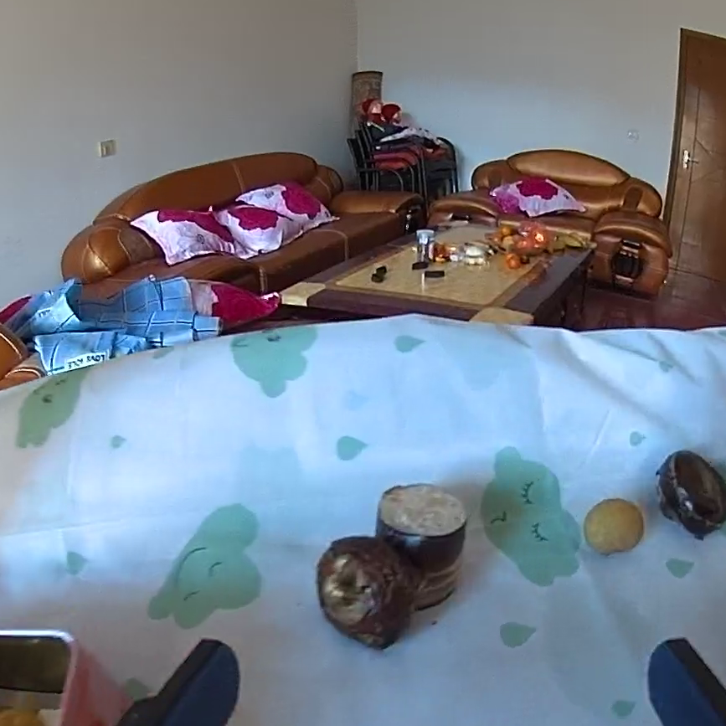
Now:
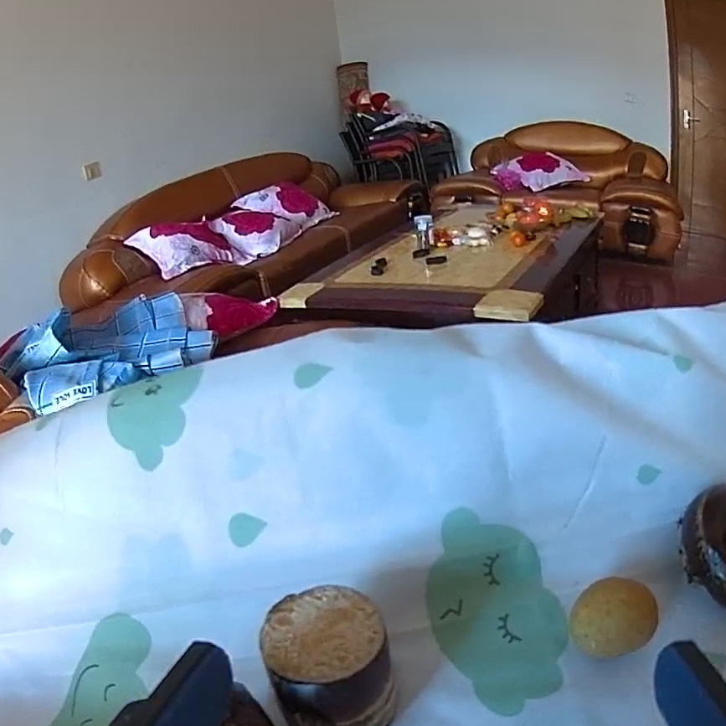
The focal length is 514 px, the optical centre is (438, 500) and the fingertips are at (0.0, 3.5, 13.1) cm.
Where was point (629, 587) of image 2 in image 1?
[624, 506]
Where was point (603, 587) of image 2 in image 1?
[607, 504]
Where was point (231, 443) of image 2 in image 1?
[343, 384]
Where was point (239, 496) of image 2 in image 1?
[347, 423]
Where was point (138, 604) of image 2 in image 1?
[254, 497]
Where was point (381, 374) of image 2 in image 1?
[458, 349]
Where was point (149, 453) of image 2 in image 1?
[273, 384]
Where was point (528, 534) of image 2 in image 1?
[554, 471]
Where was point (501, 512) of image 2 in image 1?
[536, 453]
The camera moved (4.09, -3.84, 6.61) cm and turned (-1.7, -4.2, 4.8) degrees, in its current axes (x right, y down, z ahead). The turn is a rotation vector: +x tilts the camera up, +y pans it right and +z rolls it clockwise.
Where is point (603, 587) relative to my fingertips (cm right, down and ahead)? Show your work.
Same point in image 1: (607, 504)
Lens distortion: small
Corrected for the turn = (607, 504) rotated by (1.7, 4.2, -4.8) degrees = (649, 472)
Shift in y = 472 - 587 = -115 px
Pixels from centre = 472 - 500 = -28 px
Depth = (focal length * move down - pixels from centre * move ahead) / shift = (514 * (-3.84) - (-28) * 6.61) / (-115) = (-1973.76 - (-185.08)) / (-115) = -1788.68 / (-115) = 15.6 cm
Right of the camera ~ 5.2 cm
Down from the camera ~ 2.7 cm
From the fingertips = (right, down, depth) - fingertips = (5.2, 2.7, 15.6) - (0.0, 3.5, 13.1) = (5.2, -0.8, 2.5) cm
Between the fingers? no
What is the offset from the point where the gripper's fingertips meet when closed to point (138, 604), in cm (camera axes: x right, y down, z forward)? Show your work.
Same point in image 1: (254, 497)
Lens distortion: too large to triangulate
Estimated depth ~ 16.3 cm
Right of the camera ~ -11.0 cm
Down from the camera ~ 3.8 cm
From the fingertips = (right, down, depth) - fingertips = (-11.0, 3.8, 16.3) - (0.0, 3.5, 13.1) = (-11.0, 0.3, 3.2) cm
Between the fingers? no
